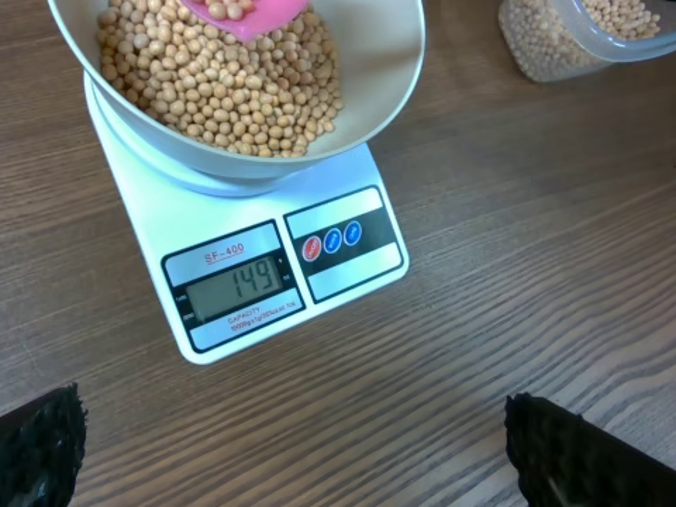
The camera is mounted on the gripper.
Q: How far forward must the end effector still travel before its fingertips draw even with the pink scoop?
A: About 13.7 centimeters.
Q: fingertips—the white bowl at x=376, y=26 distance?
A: About 22.5 centimeters.
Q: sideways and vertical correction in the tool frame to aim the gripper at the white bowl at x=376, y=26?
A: 3.8 centimeters right / 7.5 centimeters up.
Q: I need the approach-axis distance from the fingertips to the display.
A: About 14.7 centimeters.
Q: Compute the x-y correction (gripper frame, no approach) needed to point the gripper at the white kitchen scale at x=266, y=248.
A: 2.3 centimeters left / 4.0 centimeters down.
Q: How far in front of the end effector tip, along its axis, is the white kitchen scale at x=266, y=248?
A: About 16.6 centimeters.
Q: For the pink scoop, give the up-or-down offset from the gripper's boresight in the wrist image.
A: 7.5 centimeters up.
